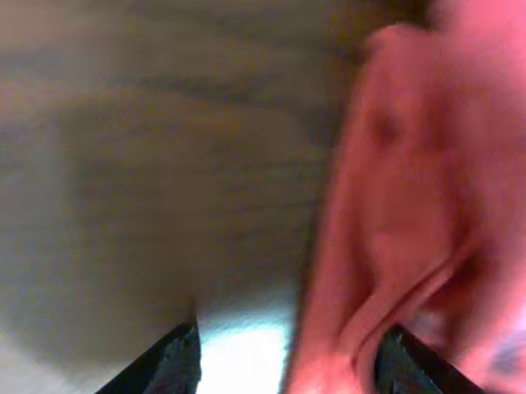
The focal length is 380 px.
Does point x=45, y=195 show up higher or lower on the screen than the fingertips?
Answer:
higher
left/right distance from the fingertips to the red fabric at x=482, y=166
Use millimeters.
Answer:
56 mm to the right
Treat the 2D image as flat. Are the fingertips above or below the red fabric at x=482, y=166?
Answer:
below
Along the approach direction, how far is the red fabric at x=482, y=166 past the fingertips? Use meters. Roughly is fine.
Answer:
0.03 m
